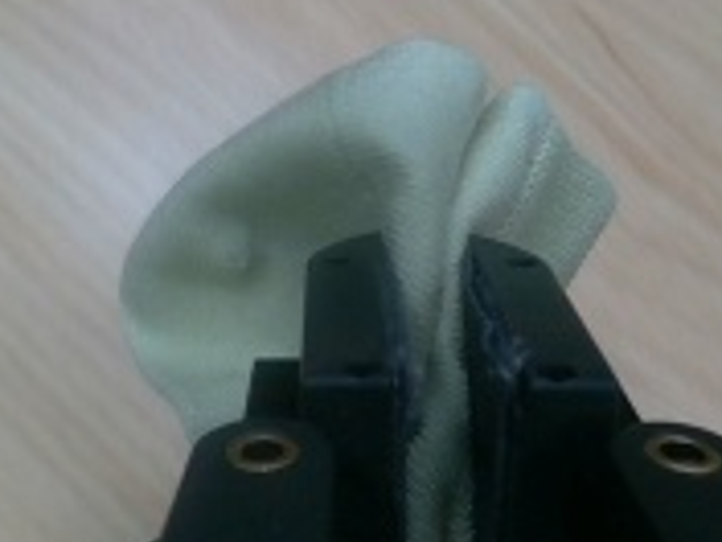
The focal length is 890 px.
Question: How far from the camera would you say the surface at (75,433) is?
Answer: Maybe 0.171 m.

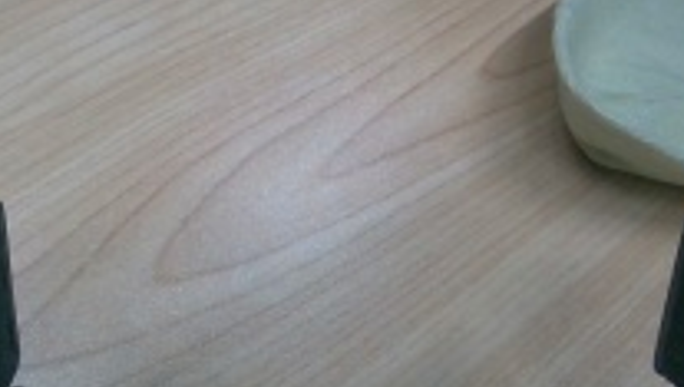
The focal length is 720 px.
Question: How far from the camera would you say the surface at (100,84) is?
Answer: Maybe 0.148 m.

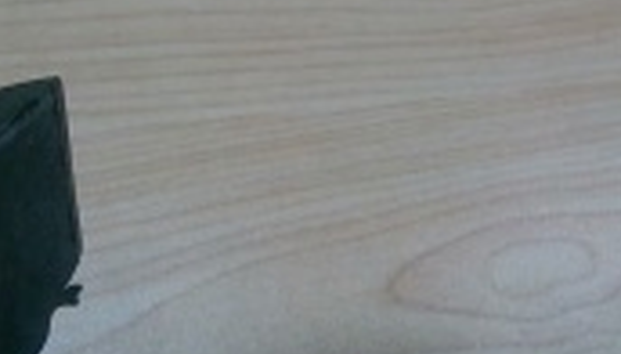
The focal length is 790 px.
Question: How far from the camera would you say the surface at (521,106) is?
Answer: Maybe 0.183 m.

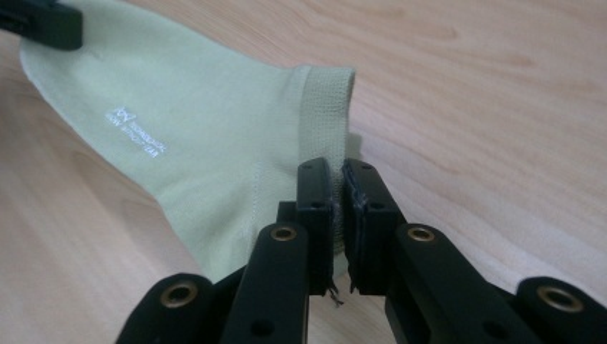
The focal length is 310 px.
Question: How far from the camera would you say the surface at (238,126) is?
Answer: Maybe 0.167 m.

